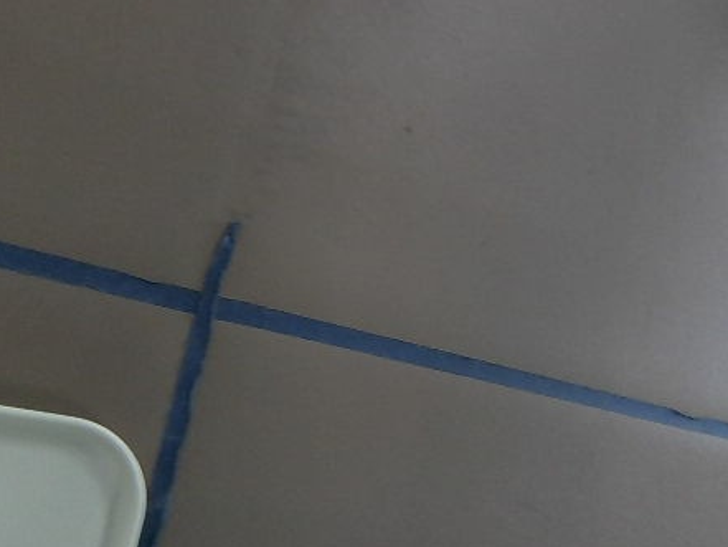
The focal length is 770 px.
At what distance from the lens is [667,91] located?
49.5 cm

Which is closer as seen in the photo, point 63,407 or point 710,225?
point 63,407

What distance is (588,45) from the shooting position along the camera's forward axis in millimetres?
463

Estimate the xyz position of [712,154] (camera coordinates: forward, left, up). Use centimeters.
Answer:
(51.1, -23.5, 8.0)

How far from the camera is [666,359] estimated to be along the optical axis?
47.4 centimetres

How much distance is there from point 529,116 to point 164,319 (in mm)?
236

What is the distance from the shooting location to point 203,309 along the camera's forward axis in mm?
338

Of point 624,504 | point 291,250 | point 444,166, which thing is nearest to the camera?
point 291,250

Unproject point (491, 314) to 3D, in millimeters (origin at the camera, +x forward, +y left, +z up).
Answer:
(412, -69, -22)

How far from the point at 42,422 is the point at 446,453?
193 mm

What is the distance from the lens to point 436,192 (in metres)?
0.40

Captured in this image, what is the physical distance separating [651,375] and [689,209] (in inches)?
4.52

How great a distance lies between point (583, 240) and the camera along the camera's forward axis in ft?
1.47

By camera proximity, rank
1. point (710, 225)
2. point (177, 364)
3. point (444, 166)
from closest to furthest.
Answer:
point (177, 364) → point (444, 166) → point (710, 225)

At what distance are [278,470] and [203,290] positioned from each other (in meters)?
0.09

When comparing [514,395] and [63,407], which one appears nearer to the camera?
[63,407]

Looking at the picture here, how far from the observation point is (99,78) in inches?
12.79

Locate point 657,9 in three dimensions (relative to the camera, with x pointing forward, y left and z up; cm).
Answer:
(49.7, -19.3, 17.4)

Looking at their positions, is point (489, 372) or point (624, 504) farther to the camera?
point (624, 504)

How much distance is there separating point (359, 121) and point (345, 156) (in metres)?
0.02

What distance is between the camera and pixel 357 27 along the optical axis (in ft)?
1.27

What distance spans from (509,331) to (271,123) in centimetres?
16.9

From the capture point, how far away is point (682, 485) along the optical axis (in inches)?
18.59
